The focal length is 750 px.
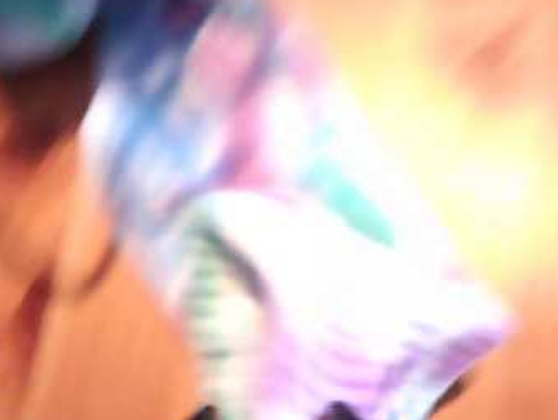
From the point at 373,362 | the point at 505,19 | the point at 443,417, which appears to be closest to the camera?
the point at 373,362

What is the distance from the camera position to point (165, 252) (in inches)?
9.25

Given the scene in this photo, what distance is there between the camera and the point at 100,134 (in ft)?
0.80

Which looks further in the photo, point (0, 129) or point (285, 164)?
point (0, 129)

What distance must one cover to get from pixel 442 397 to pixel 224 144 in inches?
3.96

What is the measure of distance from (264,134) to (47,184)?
0.07 m

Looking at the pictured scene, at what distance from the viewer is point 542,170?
22.9 centimetres

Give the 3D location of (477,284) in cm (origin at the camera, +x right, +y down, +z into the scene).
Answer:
(5.8, 2.2, 22.4)

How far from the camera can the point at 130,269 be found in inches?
9.39

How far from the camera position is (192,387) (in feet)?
0.75

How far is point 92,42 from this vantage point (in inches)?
10.07

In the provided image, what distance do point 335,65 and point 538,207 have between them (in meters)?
0.08

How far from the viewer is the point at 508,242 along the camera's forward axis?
8.87 inches

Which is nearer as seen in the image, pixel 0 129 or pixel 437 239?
pixel 437 239

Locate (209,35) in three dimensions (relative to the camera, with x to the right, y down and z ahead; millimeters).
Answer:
(-22, -55, 245)

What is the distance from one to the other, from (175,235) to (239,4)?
0.08 m

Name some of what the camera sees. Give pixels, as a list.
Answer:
- fabric (285,272)

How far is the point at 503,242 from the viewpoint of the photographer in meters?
0.23
